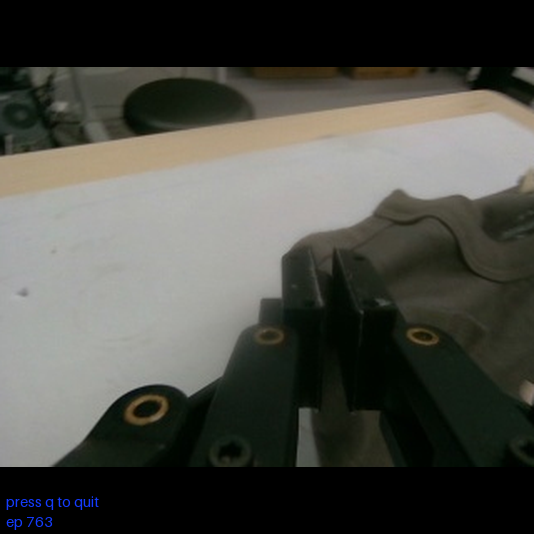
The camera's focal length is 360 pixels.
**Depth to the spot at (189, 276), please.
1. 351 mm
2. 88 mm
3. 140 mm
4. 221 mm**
4.

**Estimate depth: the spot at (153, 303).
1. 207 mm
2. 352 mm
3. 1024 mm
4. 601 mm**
1.

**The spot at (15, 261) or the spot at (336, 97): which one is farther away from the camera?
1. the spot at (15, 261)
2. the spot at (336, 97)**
2.

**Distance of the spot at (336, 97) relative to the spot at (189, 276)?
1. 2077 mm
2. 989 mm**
1.

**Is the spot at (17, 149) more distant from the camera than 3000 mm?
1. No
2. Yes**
1.

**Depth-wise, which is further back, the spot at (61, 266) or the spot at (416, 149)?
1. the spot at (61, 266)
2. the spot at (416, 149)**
2.

